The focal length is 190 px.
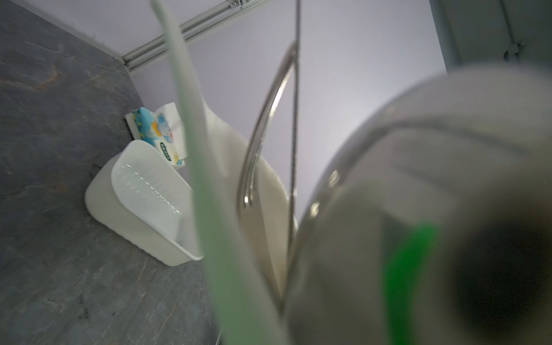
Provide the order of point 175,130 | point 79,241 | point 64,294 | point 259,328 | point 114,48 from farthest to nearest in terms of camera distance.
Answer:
point 114,48 → point 175,130 → point 79,241 → point 64,294 → point 259,328

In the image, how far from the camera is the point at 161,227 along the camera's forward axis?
1.384ft

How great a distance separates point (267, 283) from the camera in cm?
11.0

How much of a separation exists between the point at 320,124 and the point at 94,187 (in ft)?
1.906

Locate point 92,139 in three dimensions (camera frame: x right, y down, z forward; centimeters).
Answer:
(-33.9, -5.1, 35.2)

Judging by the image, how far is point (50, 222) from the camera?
9.70 inches

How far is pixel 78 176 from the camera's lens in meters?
0.302

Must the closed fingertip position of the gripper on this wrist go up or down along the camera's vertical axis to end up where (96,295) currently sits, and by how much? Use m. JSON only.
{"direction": "down", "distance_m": 0.107}

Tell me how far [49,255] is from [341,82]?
0.733 meters

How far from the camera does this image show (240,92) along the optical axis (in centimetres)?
63.7

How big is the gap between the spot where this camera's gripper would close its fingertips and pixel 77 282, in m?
0.311

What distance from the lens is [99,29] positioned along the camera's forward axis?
467mm

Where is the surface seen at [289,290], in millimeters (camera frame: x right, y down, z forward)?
(9, 93, 159)

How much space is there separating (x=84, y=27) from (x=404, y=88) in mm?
894

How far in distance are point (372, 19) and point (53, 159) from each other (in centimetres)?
84.1

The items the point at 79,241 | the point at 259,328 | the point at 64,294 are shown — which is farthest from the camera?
the point at 79,241

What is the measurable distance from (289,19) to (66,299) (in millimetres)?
762

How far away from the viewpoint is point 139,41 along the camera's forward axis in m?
0.560

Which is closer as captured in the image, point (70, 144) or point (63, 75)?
point (70, 144)

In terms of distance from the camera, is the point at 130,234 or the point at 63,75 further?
the point at 63,75

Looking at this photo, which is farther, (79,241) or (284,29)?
(284,29)

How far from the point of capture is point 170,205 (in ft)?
1.558

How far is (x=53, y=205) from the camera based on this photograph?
256mm

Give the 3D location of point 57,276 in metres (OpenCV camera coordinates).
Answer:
(-0.265, 0.119, 0.232)

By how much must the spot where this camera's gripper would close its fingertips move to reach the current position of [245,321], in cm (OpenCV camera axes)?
(-1.5, 1.8, 0.1)

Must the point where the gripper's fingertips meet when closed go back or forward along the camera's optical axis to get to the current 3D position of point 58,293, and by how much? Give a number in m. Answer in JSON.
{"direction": "forward", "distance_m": 0.133}

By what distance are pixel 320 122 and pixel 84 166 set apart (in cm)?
59.0
